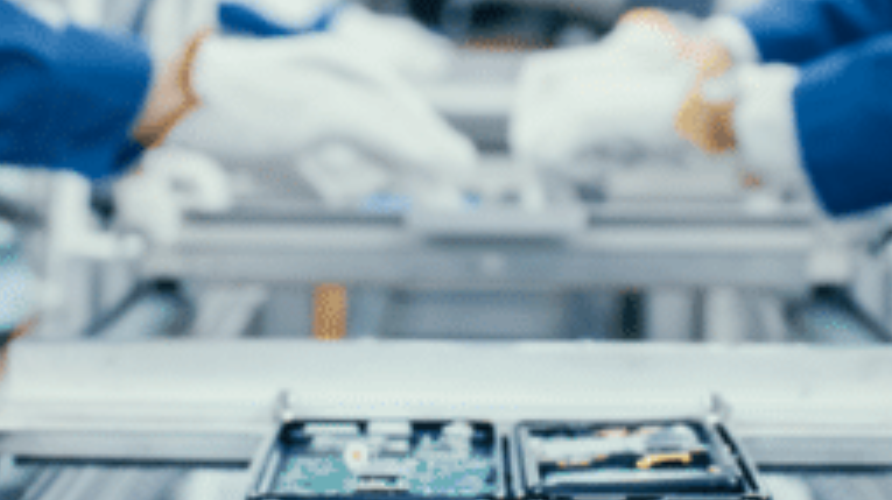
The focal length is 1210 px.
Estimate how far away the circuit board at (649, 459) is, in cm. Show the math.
Opposite edges: (519, 459), (740, 455)
True span ~ 14.3 cm
Span in the image = sqrt((740 - 519)**2 + (459 - 455)**2) = 221 px
Depth = focal length * true span / span in the image = 1210 * 14.3 / 221 = 78.3 cm
